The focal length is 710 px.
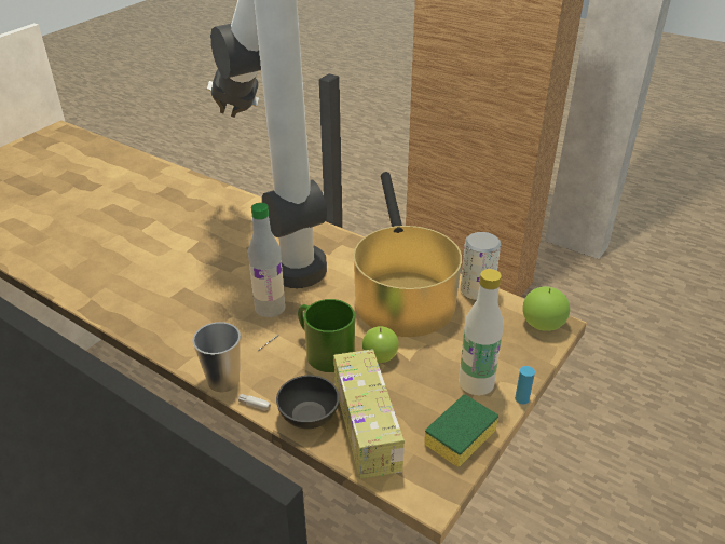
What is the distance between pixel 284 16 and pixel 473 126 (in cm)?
132.2

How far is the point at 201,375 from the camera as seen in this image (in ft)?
4.058

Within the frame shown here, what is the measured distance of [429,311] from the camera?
1.288 m

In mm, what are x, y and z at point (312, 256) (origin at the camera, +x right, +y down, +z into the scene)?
(-102, -32, 1436)

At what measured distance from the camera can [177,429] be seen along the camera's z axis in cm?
58.6

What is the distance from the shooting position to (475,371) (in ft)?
3.845

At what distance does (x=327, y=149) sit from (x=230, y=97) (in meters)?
1.356

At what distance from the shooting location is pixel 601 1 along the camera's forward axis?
2.393 metres

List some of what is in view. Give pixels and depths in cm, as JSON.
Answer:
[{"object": "plug", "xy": [255, 402], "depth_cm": 116.9}, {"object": "bottle", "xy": [265, 266], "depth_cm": 128.6}, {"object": "sponge", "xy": [461, 430], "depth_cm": 109.8}, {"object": "bowl", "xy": [308, 400], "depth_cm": 118.4}]

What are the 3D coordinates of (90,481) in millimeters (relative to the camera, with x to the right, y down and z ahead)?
(-313, 242, 801)

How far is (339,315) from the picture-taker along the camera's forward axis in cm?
127.1

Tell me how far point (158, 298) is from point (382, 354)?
48.7cm

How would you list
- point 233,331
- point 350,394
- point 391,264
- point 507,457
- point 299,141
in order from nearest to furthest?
point 350,394
point 233,331
point 299,141
point 391,264
point 507,457

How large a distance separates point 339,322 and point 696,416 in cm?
148.7

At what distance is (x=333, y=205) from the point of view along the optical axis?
114.56 inches

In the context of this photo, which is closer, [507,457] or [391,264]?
[391,264]

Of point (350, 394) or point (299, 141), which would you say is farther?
point (299, 141)

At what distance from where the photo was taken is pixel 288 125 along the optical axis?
124.6 cm
